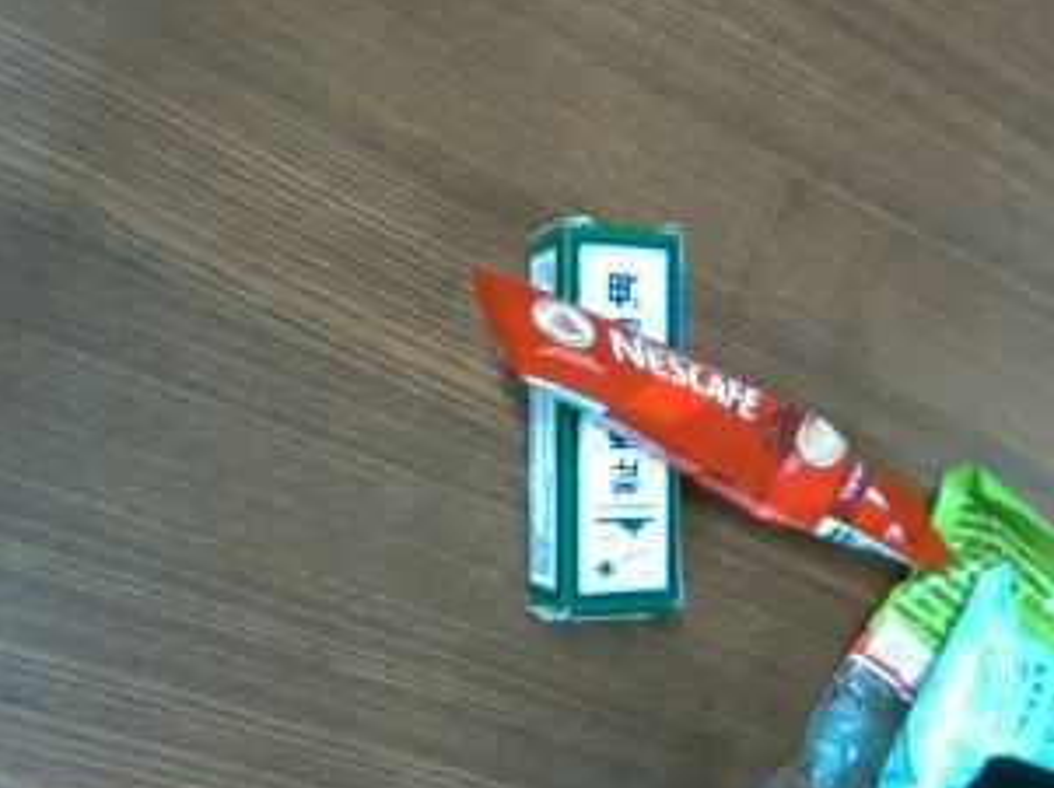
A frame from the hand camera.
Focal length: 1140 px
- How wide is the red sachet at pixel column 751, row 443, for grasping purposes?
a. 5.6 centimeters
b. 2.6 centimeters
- b. 2.6 centimeters
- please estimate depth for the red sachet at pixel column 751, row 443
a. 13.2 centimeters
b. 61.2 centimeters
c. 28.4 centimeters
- c. 28.4 centimeters
